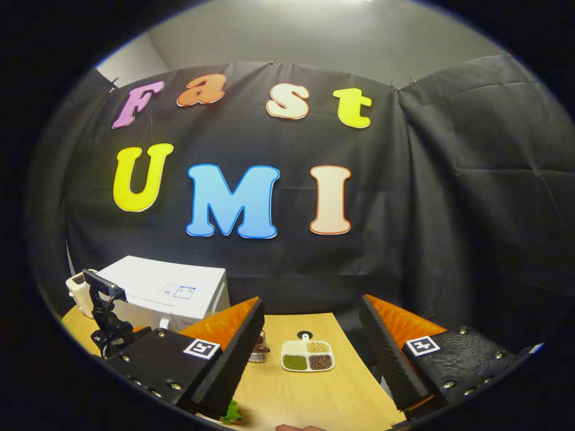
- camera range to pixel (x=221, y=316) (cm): 11.2
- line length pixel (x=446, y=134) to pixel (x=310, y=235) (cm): 76.8
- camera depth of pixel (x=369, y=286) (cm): 72.9
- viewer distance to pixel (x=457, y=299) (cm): 45.4
